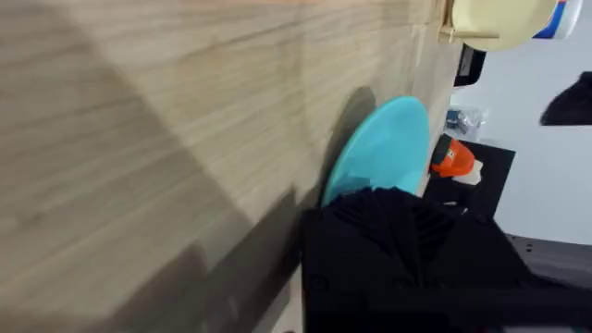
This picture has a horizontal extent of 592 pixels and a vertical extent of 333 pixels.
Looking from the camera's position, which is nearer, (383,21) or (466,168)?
(383,21)

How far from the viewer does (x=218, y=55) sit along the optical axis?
3.33 inches

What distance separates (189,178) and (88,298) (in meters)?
0.033

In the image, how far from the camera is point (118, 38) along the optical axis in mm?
61

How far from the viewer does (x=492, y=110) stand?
2415 mm

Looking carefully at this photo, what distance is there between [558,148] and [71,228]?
2.847 metres

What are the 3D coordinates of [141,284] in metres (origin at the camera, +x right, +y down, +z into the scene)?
(-0.036, 0.027, 0.080)

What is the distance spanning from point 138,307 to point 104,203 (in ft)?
0.099

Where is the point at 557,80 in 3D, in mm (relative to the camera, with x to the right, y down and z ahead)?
(1687, -574, 2151)

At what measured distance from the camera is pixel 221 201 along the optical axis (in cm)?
10.0

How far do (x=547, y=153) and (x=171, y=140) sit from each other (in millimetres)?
2830

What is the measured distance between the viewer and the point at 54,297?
0.061m

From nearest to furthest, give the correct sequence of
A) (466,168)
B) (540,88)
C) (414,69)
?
(414,69)
(466,168)
(540,88)

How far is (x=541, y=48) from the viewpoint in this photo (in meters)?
2.149

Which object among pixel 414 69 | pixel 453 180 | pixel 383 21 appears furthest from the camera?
pixel 453 180

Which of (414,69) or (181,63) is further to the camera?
(414,69)

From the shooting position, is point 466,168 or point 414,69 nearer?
point 414,69

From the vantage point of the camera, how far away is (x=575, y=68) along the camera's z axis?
2079 mm

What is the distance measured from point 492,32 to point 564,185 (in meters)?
2.446

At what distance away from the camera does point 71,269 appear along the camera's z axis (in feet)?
0.207

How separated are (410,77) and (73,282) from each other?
1.087 ft

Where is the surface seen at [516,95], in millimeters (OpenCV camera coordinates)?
(1529, -508, 2306)

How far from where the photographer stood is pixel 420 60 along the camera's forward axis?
366mm
